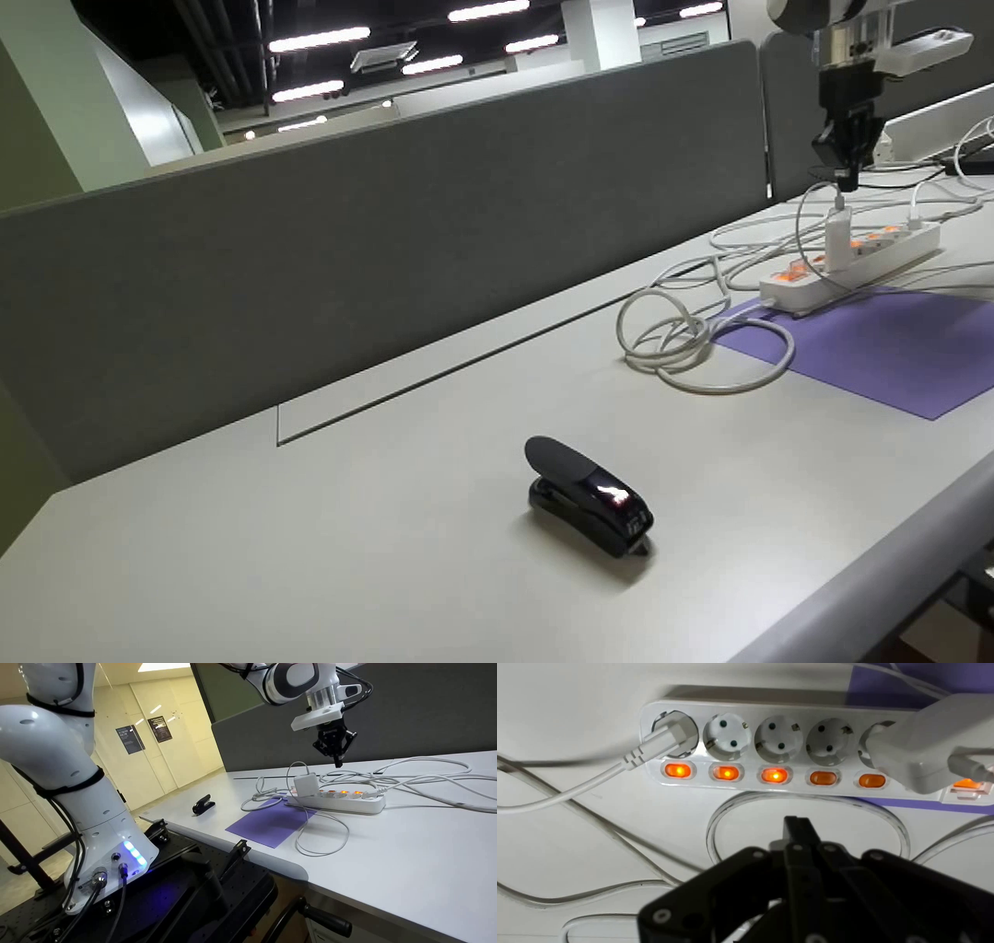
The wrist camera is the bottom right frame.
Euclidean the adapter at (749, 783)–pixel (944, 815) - 8.2 in.
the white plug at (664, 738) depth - 8.5 in.
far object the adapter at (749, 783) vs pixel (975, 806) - Pixel (975, 806).
